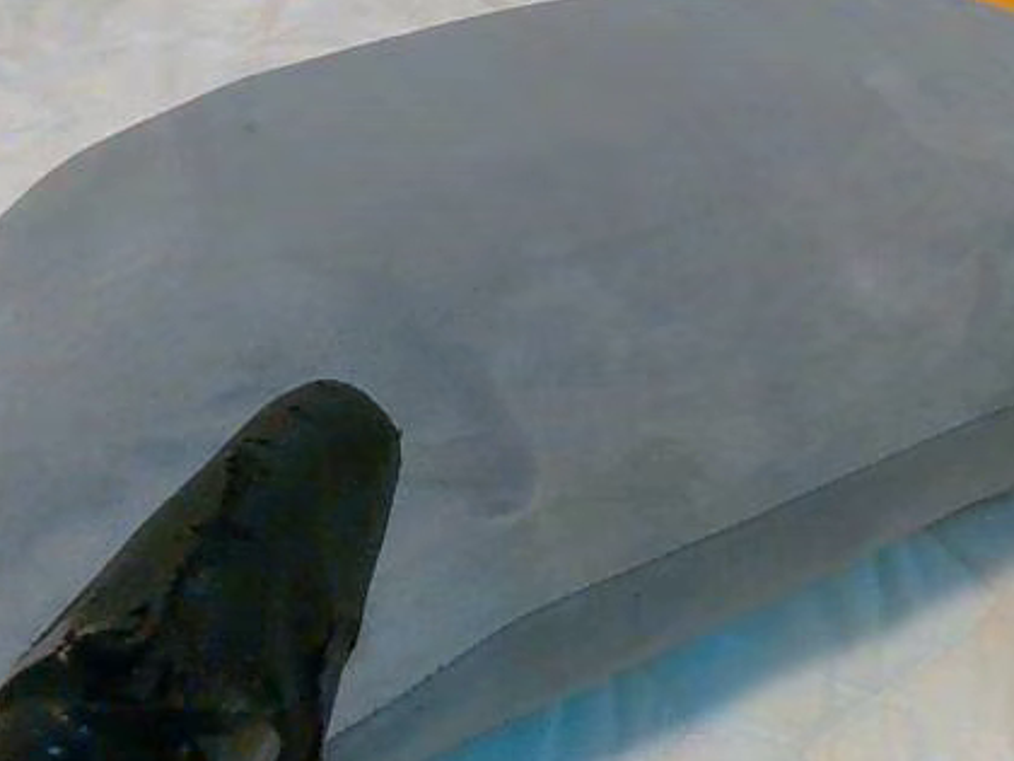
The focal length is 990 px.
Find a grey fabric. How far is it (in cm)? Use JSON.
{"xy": [713, 281], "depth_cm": 21.9}
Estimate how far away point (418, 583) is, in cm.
19.2
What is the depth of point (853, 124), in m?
0.251
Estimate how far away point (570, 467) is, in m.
0.204
